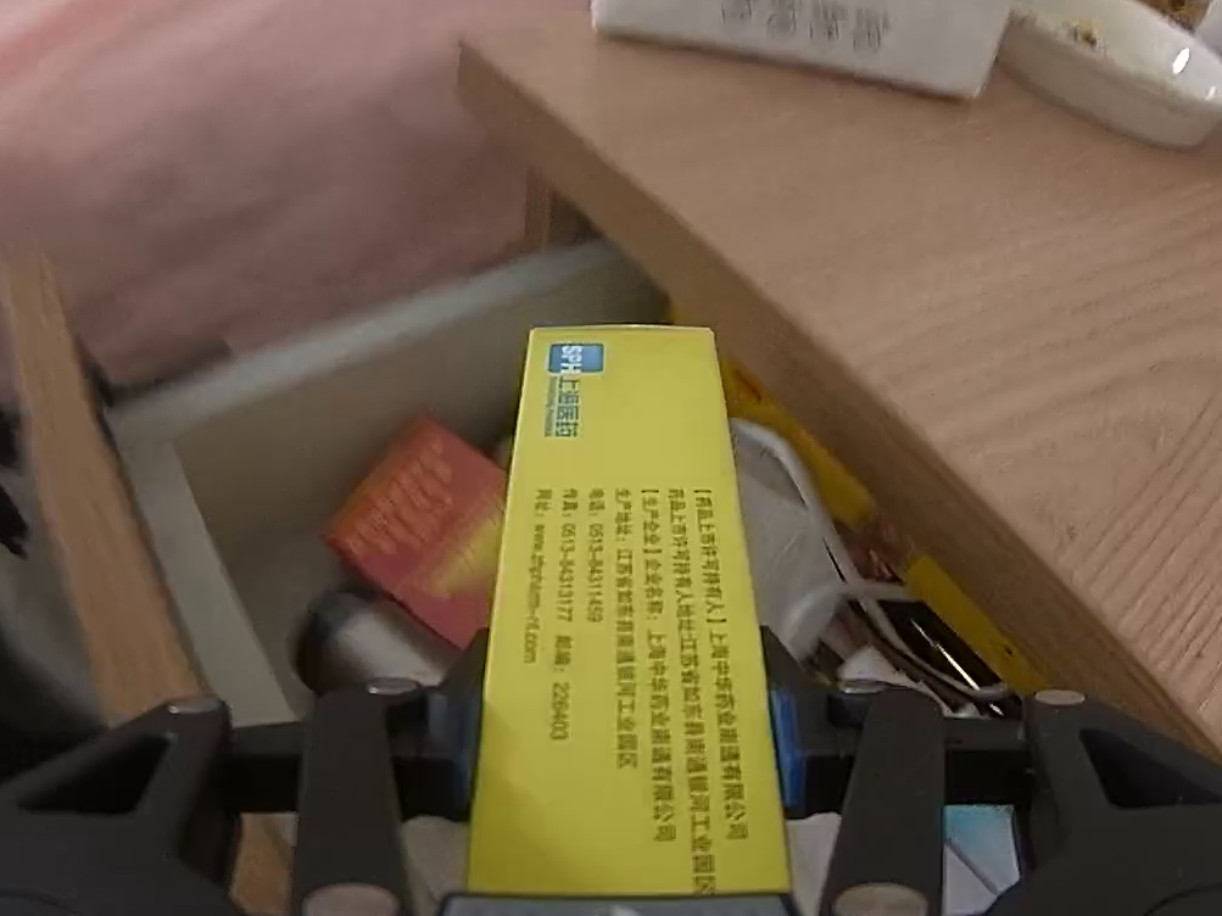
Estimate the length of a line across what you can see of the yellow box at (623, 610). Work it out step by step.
Real span ≈ 3.6 cm
Endpoints: (491, 610), (755, 610)
Apparent span = 755 − 491 = 264 px
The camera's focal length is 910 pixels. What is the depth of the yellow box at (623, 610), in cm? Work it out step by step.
Depth = focal length × real span ÷ apparent span = 910 × 3.6 ÷ 264 = 12.4 cm
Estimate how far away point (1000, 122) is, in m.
0.280
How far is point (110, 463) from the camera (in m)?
0.181
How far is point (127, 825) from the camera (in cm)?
6.2
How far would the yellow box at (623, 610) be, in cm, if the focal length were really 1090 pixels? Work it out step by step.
Depth = focal length × real span ÷ apparent span = 1090 × 3.6 ÷ 264 = 14.9 cm
